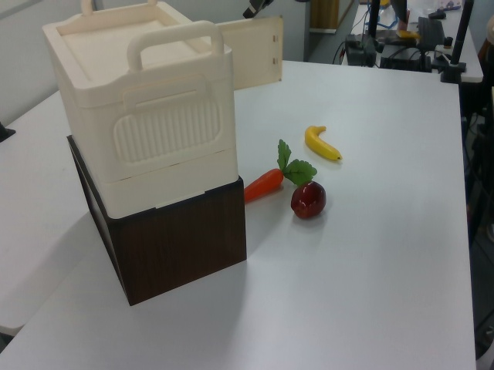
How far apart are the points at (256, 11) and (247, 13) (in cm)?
2.2
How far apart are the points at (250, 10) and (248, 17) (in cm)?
1.7
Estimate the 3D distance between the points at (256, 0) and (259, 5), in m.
0.01
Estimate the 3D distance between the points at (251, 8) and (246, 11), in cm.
1.5
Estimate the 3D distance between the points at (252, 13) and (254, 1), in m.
0.04
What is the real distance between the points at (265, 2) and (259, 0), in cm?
4.0
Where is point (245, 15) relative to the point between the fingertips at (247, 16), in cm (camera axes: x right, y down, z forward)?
-0.4, 0.1, -0.7
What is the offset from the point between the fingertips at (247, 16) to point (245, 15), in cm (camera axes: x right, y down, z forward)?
-0.5, -0.1, -0.7
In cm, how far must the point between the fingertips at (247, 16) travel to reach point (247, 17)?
1.3
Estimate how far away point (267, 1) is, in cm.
101.7
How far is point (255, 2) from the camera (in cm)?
101.6
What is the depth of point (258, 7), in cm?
100.9
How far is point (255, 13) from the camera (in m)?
1.05
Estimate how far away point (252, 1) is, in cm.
101.2
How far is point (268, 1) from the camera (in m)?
1.01
